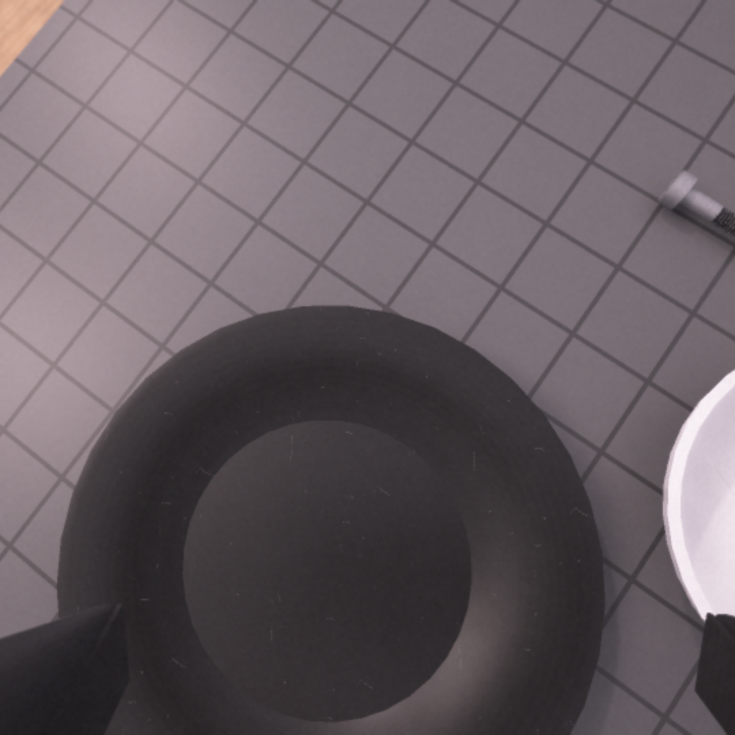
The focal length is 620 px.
Along where the gripper points, the separation between its tips and the plate near <338, 538> is 8.2 cm.
Using the gripper's own axes, the move from the fingertips to the bolt is 10.0 cm to the right, 6.8 cm up and 11.3 cm forward.
I can touch pixel <666, 226> with my fingertips by moving 9.1 cm to the right, 6.3 cm up and 12.1 cm forward.
